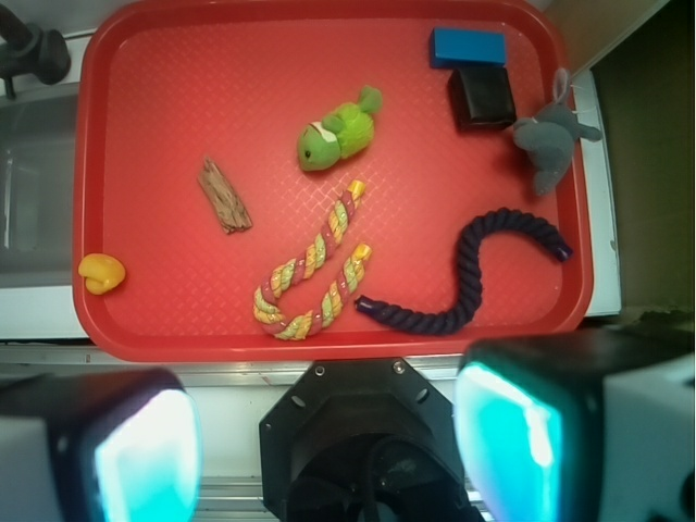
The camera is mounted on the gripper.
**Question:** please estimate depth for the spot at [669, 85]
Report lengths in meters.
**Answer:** About 0.231 m

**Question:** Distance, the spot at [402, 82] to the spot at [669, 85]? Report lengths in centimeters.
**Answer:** About 20.2 cm

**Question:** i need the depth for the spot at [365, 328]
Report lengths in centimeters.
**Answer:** About 27.8 cm

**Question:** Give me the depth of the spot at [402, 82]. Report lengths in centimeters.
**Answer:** About 29.3 cm

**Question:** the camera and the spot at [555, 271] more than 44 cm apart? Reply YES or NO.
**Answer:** NO

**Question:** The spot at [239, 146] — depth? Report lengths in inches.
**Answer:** About 11.3 in

